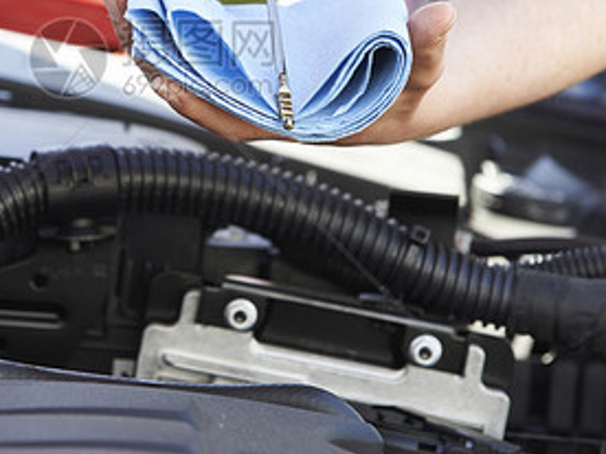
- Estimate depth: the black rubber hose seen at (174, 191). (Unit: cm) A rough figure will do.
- about 114 cm
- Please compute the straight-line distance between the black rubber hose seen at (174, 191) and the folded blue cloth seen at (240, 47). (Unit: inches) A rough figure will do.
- about 4 in
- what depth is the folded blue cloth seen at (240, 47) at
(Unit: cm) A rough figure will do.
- about 106 cm
